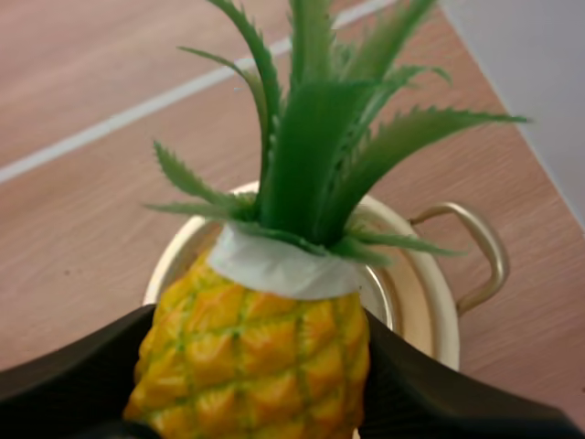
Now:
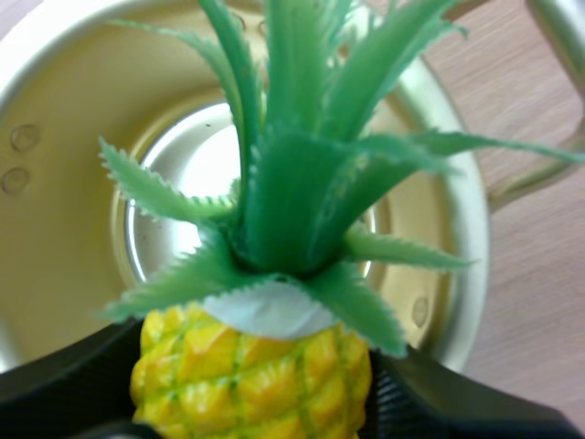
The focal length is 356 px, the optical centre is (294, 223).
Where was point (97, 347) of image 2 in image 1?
on the gripper
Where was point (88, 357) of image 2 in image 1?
on the gripper
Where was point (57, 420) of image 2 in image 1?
on the gripper
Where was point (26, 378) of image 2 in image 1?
on the gripper
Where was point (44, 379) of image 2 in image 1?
on the gripper
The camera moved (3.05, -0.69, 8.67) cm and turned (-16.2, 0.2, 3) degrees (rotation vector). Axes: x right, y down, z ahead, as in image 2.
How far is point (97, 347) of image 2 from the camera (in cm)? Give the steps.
Same point in image 1: it moves with the camera, so can't triangulate
Depth ≈ 8.3 cm
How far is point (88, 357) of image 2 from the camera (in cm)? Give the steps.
Same point in image 1: it moves with the camera, so can't triangulate
Depth ≈ 7.8 cm
